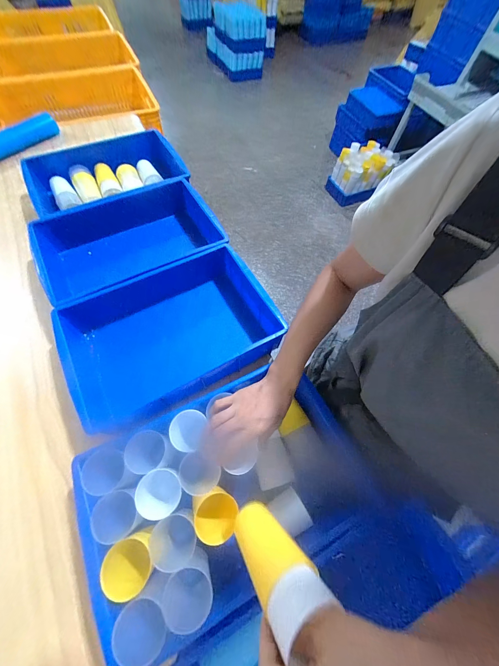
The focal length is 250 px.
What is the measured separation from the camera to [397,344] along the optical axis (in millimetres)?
239

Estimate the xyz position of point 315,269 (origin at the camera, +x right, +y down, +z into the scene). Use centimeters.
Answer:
(44.0, -42.5, 168.1)

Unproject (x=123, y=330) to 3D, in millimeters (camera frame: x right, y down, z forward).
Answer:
(-303, -6, 604)

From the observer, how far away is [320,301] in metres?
0.395

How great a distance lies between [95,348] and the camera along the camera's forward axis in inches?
22.20

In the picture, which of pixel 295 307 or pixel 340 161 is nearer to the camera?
pixel 295 307

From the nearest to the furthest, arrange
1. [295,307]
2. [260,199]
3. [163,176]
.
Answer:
[163,176] → [295,307] → [260,199]

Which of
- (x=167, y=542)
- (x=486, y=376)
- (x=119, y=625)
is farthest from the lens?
(x=167, y=542)

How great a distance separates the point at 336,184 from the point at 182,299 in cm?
191.3

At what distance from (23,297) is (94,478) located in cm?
54.2

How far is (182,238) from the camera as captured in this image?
745 mm

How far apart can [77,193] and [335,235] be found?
5.272ft

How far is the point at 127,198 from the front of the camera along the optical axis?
2.249 ft

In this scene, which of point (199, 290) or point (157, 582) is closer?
point (157, 582)

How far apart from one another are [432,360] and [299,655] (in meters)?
0.264

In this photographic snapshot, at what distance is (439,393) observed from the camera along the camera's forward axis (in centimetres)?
21.5

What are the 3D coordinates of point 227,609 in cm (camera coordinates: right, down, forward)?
(-2.8, 36.1, 32.7)

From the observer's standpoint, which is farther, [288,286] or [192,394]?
[288,286]

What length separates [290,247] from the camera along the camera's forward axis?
5.802 ft

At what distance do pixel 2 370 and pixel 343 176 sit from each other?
2.211 m

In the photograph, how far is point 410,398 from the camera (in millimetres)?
238

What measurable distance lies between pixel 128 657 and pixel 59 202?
95.7cm

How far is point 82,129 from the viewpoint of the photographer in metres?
1.011
